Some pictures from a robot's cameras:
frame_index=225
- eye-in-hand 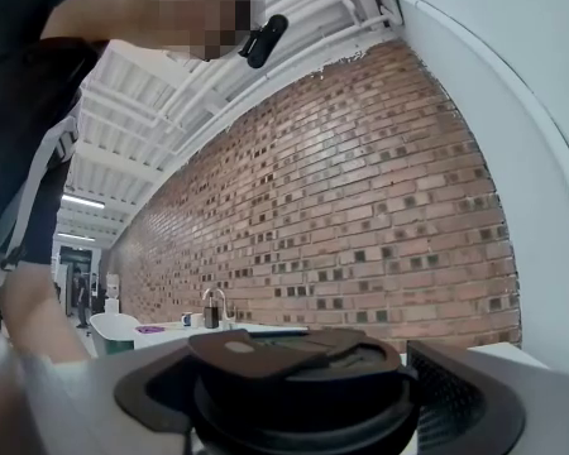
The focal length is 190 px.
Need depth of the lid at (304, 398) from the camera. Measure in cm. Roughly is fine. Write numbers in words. Seven centimetres.
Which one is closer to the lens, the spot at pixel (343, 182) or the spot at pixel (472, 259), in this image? The spot at pixel (472, 259).
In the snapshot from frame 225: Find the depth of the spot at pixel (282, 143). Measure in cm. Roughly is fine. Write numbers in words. One hundred fifteen centimetres.
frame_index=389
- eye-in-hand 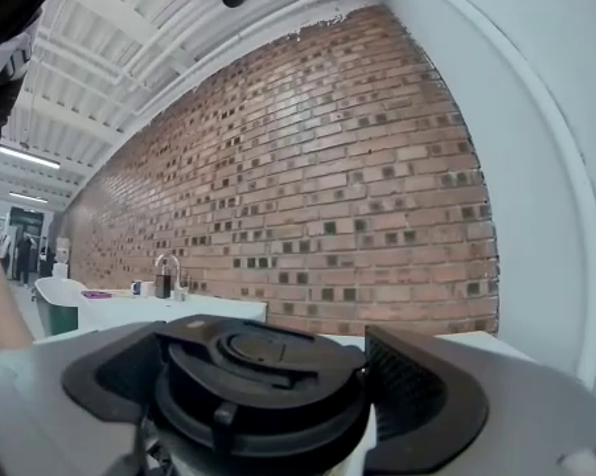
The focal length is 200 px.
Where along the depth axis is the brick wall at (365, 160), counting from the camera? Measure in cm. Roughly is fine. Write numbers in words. Seventy-two centimetres.
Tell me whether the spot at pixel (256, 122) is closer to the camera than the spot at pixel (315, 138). Nope.
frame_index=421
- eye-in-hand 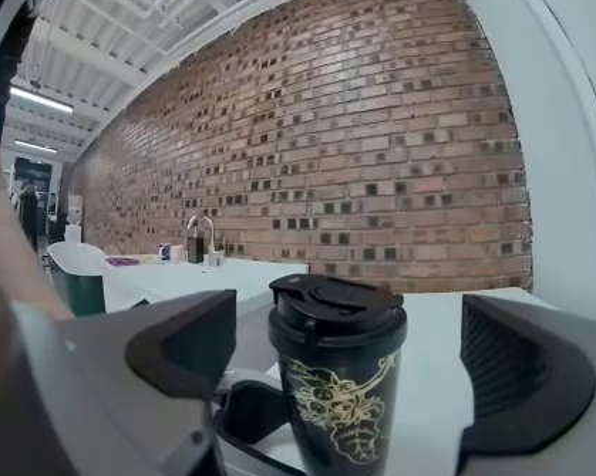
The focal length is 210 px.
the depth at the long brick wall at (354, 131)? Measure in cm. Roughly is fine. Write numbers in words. Seventy-six centimetres.
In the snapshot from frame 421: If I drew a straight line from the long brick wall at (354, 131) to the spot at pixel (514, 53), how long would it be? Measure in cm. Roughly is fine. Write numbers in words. Sixty-six centimetres.
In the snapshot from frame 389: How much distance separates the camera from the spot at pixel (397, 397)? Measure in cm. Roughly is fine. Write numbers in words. Seven centimetres.
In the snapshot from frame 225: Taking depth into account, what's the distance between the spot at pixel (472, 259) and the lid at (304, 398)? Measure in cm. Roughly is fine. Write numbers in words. Seventy-three centimetres.
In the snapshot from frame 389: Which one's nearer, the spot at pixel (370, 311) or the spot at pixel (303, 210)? The spot at pixel (370, 311).
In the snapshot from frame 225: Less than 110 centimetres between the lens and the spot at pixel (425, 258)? Yep.
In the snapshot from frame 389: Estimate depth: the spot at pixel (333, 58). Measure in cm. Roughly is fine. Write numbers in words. Eighty-two centimetres.
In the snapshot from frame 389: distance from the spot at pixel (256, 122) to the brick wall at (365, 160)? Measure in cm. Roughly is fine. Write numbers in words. Sixty centimetres.
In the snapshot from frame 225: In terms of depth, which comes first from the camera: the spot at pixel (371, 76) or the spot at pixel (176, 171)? The spot at pixel (371, 76).
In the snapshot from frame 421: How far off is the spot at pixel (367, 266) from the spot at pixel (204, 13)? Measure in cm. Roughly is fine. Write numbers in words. Two hundred forty-nine centimetres.
